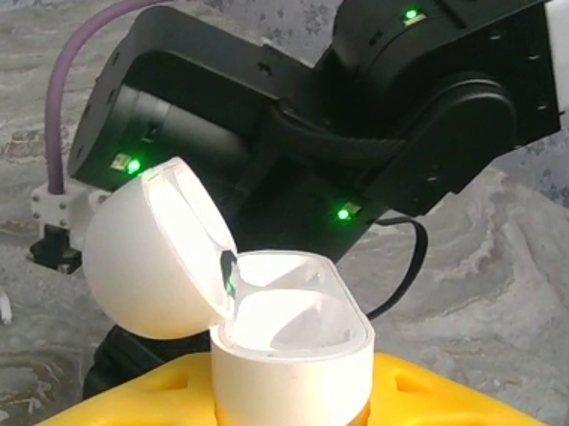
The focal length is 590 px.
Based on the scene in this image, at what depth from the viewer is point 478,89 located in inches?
7.39

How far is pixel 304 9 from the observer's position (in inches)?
33.12

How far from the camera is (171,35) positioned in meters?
0.195

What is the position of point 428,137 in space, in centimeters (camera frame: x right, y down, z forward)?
(4.8, -2.5, 19.5)

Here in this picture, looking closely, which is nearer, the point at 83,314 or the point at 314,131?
the point at 314,131

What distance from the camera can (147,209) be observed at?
0.225 feet

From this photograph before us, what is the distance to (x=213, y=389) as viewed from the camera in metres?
0.076

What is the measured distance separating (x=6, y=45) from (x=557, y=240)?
630mm

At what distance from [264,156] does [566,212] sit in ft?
1.889

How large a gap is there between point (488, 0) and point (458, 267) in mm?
394

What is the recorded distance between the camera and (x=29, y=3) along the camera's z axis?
728 mm

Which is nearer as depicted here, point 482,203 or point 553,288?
point 553,288

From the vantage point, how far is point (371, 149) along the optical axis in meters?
0.200

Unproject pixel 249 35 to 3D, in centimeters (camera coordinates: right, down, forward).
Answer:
(-4.8, -25.0, 81.2)

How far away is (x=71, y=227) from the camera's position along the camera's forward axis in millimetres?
271

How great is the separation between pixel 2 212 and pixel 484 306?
407mm

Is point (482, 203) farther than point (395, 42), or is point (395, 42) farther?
point (482, 203)

